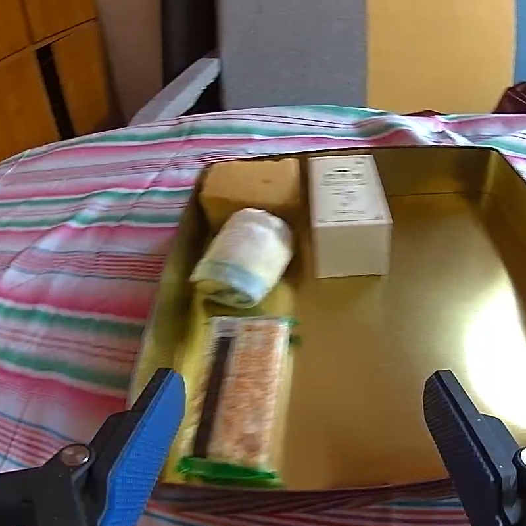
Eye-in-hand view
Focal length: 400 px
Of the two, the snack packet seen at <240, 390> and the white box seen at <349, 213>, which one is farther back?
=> The white box.
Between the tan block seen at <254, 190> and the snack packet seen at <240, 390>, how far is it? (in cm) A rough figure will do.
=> 16 centimeters.
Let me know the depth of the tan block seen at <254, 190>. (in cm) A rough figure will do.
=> 31 centimeters.
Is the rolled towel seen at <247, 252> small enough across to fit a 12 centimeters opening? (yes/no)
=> Yes.
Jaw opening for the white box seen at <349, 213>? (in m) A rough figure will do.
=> 0.06 meters.
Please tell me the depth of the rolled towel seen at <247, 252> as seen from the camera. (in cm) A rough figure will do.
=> 27 centimeters.
